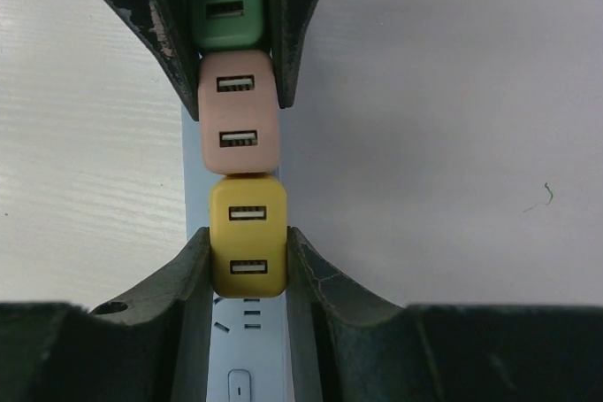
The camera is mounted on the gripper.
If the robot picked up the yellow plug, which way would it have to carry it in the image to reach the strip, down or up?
down

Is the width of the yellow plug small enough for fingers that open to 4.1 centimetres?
yes

